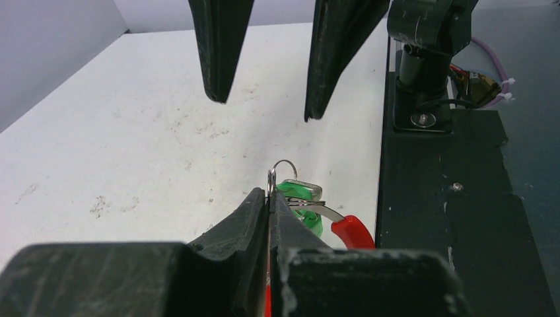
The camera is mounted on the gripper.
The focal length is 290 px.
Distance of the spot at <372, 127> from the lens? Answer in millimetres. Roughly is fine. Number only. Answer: 390
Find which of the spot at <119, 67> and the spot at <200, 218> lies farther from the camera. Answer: spot at <119, 67>
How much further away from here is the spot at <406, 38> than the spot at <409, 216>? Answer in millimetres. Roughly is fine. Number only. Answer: 48
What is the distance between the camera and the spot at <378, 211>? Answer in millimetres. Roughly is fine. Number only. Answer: 308
